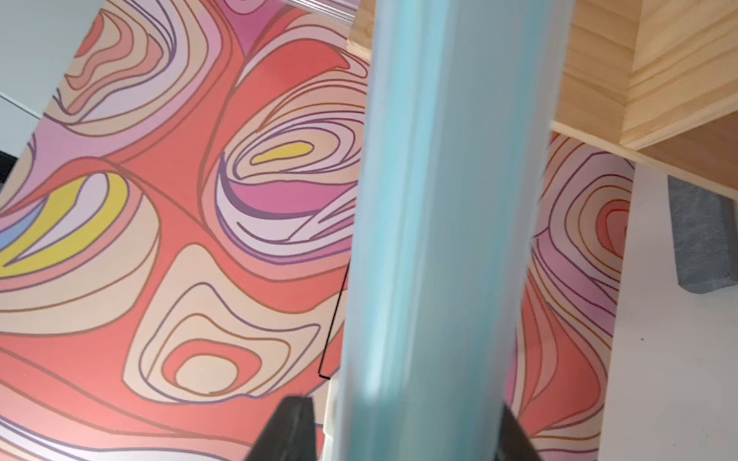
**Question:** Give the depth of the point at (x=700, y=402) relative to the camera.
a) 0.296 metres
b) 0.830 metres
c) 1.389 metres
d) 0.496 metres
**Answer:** d)

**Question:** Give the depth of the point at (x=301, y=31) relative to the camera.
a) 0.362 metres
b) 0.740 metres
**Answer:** b)

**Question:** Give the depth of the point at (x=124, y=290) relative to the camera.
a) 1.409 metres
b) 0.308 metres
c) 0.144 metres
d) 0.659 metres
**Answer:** d)

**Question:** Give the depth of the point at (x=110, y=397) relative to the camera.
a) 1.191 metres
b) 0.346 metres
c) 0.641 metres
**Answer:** c)

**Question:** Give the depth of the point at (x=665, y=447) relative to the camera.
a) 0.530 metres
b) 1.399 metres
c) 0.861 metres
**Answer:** a)

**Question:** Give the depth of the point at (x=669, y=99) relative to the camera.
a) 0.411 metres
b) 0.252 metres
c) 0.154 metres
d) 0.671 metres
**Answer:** b)

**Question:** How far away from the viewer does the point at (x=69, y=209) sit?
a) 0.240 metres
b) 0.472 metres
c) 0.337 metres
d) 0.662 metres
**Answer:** d)

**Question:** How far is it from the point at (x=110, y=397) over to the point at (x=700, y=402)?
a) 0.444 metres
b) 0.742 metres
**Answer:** b)

